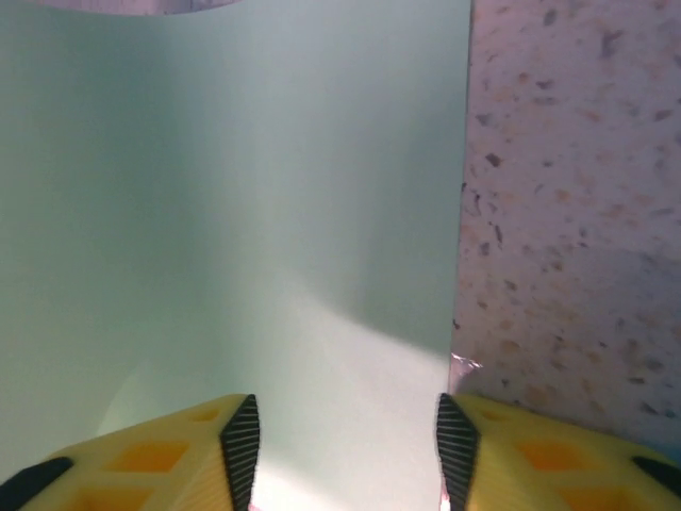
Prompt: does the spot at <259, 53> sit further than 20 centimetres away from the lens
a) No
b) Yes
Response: a

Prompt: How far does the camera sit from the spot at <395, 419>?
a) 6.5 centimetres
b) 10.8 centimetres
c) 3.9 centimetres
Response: b

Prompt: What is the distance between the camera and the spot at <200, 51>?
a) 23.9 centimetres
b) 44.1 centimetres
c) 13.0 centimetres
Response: c

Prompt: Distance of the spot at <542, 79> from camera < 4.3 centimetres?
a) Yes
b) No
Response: b

